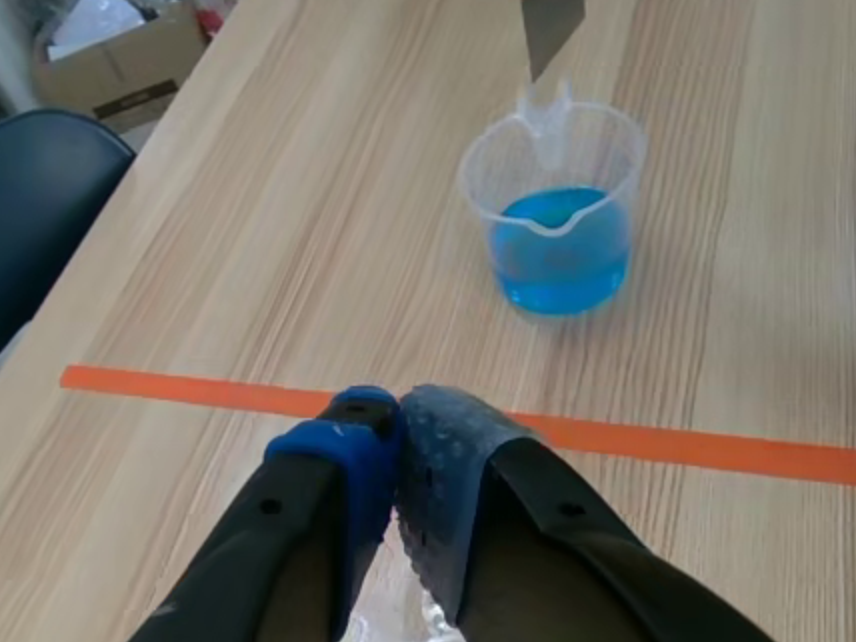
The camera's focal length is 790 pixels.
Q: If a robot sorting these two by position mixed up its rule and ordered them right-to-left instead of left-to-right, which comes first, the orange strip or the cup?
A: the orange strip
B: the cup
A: A: the orange strip
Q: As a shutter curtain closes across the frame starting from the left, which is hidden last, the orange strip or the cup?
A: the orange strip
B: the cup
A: A: the orange strip
